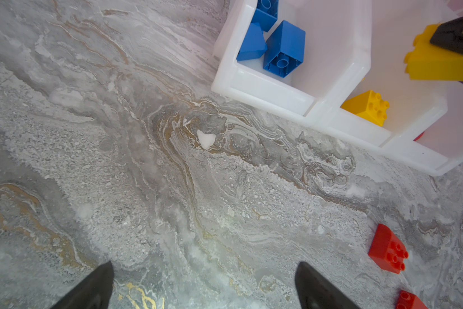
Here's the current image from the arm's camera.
If the red lego at <388, 252> and the blue lego at <283, 56> were packed into a tray keeping their left-to-right order from the photo, which end would the blue lego at <283, 56> go in, right or left?

left

Where should a robot be, right or left of the yellow lego at <367, 105>, to pull it away from the side edge of the picture it's nearest?

left

If a vertical line through the gripper splits the frame and I delete the piece lacking the red lego at <388, 252>, is it the left or right piece that gets deleted?

left

Tapping the yellow lego at <367, 105> on its right side as the camera sees it: will that move the yellow lego at <367, 105> away from the blue lego at <283, 56>?

no

